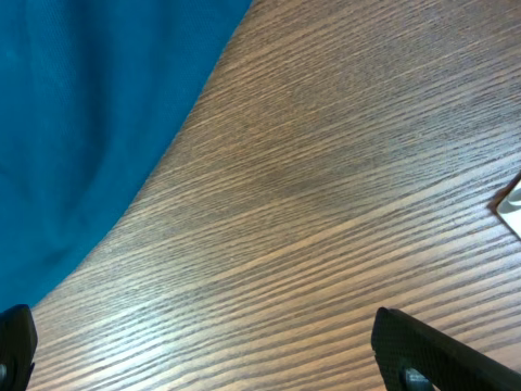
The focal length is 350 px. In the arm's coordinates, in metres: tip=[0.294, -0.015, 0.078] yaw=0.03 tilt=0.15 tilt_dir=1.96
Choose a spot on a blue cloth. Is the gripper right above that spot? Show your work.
Blue cloth: at (33, 93)
Where the gripper would land: (221, 212)
Offset right in the picture ≈ -0.092 m
Offset up in the picture ≈ 0.059 m
Picture right, in the arm's axes = (cos(yaw), sin(yaw)) = (cos(0.03), sin(0.03)) = (1.000, 0.030)
Picture up, in the arm's axes = (-sin(yaw), cos(yaw)) = (-0.030, 1.000)
Move = offset right * picture right + offset up * picture up = -0.092 * (1.000, 0.030) + 0.059 * (-0.030, 1.000) = (-0.094, 0.056) m
Target = tip + move = (0.294, -0.015) + (-0.094, 0.056) = (0.200, 0.041) m
Length of the move = sqrt((-0.094)^2 + 0.056^2) = 0.109 m
Lined up (within 0.02 m)? 0.109 >= 0.02, so no
